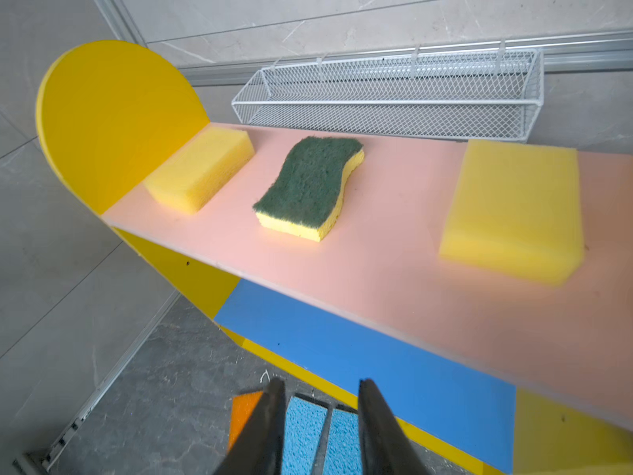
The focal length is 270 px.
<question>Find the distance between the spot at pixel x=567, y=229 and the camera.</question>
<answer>The depth is 14.8 cm.</answer>
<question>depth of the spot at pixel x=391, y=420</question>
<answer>Looks like 7.1 cm.</answer>
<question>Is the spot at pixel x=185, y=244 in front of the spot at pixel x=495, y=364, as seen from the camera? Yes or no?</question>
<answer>No.</answer>
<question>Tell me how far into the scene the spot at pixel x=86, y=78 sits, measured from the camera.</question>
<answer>Estimated at 28.4 cm.</answer>
